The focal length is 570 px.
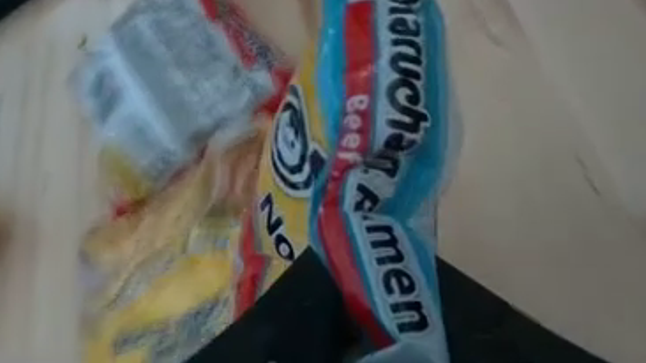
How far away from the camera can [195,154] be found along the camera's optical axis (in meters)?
0.278

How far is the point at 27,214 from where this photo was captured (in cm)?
35.5

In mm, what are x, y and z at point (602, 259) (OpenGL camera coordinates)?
(94, -26, -192)

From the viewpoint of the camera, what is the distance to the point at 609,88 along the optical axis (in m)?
0.215

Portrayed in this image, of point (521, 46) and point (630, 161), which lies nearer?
point (630, 161)

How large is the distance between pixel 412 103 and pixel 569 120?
14.8 cm

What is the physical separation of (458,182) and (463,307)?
158mm

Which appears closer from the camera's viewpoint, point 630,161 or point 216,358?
point 216,358

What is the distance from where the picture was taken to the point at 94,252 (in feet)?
0.808

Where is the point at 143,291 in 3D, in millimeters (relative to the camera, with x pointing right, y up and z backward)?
(-71, -44, -227)

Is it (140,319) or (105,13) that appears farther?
(105,13)

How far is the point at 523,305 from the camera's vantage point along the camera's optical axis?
0.650ft

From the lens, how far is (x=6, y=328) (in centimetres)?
31.9

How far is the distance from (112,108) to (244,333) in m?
0.249

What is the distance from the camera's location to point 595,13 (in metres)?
0.231

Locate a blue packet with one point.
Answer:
(389,180)

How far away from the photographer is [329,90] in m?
0.099

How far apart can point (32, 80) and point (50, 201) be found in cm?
12.6
